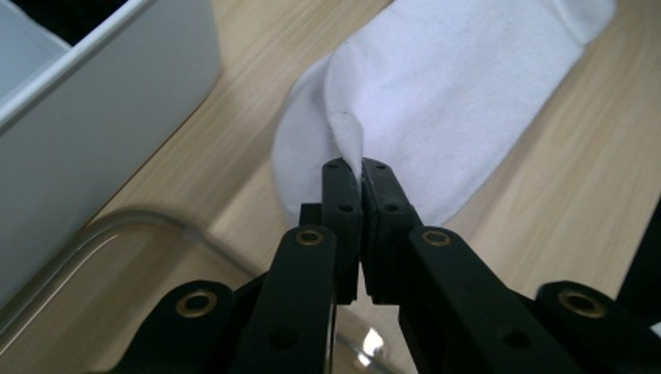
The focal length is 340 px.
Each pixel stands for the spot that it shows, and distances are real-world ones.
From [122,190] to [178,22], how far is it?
83 millimetres

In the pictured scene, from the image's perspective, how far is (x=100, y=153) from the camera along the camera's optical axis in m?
0.124

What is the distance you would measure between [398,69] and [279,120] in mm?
63

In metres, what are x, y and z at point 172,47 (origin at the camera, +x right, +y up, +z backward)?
(-0.057, 0.050, -0.121)

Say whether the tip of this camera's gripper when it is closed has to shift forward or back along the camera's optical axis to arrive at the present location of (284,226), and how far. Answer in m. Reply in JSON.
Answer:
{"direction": "forward", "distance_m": 0.049}

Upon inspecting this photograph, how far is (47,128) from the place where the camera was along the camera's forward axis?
3.74 inches

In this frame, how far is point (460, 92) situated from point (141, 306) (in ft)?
0.573

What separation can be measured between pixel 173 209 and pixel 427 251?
128mm

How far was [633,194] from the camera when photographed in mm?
187

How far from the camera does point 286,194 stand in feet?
0.530

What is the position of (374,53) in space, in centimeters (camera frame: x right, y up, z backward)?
(2.1, 6.2, -15.6)

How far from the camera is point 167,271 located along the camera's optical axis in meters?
0.149

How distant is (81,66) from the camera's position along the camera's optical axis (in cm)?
9.1

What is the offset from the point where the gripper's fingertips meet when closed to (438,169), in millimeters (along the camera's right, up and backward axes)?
(36, 10, -31)

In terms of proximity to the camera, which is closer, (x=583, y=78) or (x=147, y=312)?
(x=147, y=312)

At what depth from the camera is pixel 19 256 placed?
0.123 meters

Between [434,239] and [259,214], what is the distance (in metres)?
0.104

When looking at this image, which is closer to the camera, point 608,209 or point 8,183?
point 8,183

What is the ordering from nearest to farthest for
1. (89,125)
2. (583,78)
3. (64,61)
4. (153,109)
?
(64,61)
(89,125)
(153,109)
(583,78)

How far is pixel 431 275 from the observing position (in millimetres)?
63

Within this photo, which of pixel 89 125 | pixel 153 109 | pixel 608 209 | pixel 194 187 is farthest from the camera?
pixel 608 209

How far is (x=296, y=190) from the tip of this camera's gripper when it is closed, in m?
0.055

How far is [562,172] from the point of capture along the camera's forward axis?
0.607 feet

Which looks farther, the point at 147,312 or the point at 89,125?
the point at 147,312

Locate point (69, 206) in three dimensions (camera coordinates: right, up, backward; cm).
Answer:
(-10.1, -0.7, -12.9)

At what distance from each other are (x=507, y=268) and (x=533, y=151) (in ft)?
0.222

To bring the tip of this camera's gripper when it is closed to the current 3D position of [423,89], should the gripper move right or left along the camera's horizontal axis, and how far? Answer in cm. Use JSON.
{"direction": "right", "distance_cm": 3.3}
